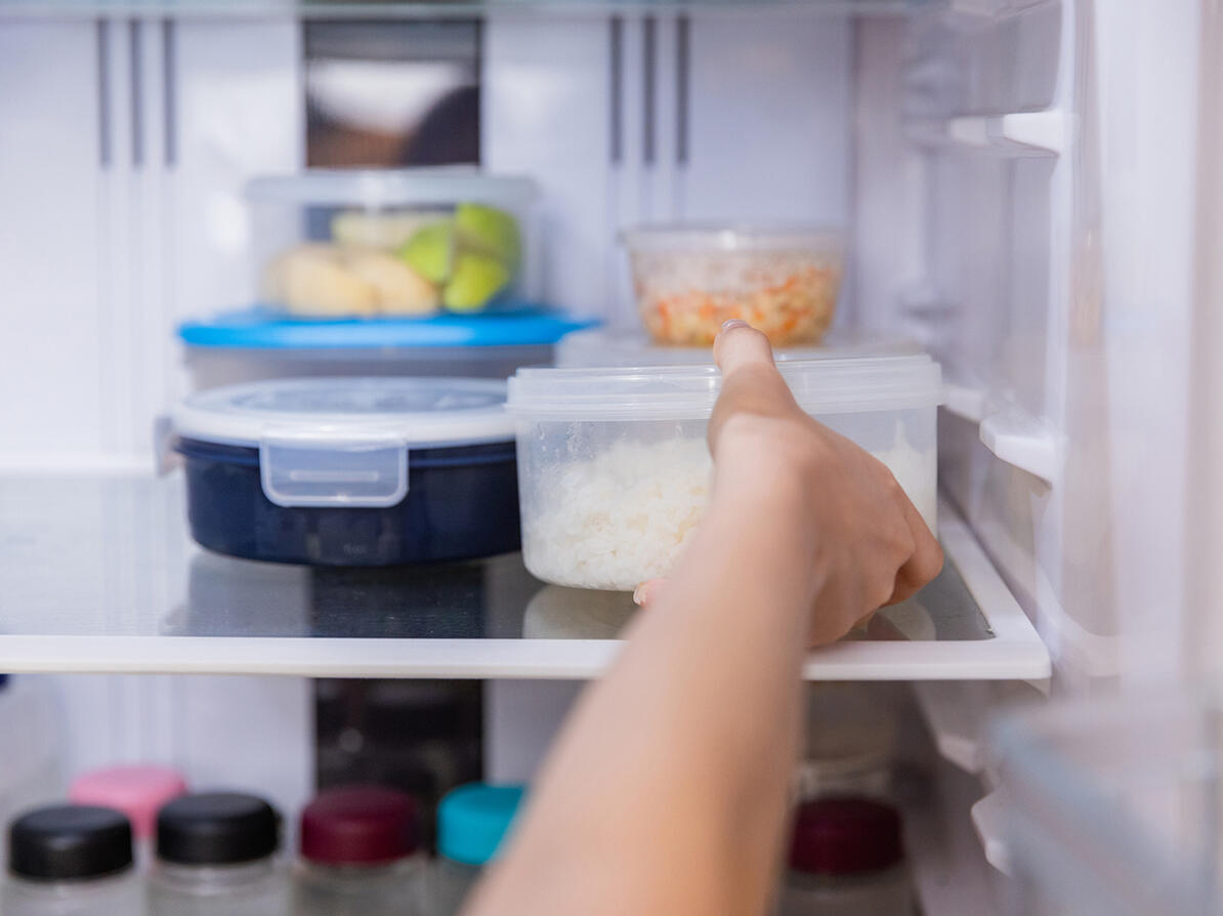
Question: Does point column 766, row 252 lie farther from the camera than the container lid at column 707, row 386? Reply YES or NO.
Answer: YES

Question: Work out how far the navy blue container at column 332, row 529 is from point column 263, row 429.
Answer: 51 mm

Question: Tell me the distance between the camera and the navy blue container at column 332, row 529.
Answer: 886 mm

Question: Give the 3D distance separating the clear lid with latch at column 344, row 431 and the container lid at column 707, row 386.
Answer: 161 mm

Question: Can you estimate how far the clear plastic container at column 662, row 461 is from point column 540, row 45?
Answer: 426 mm

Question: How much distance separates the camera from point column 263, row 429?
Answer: 888 mm

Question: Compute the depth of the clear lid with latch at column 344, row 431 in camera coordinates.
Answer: 880 mm

